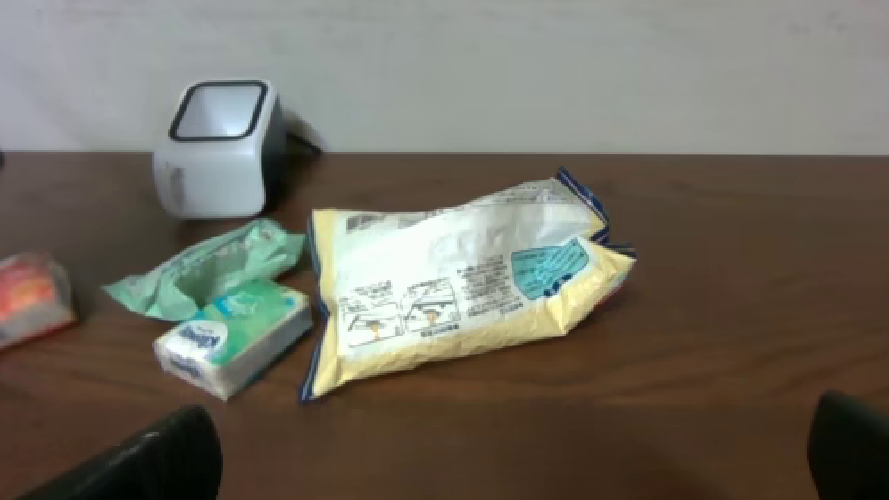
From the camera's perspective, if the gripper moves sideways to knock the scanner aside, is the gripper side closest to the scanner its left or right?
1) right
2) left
2

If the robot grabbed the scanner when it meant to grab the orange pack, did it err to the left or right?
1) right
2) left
1

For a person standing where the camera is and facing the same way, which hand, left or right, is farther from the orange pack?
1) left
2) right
2

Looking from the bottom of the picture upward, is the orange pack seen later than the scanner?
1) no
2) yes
1

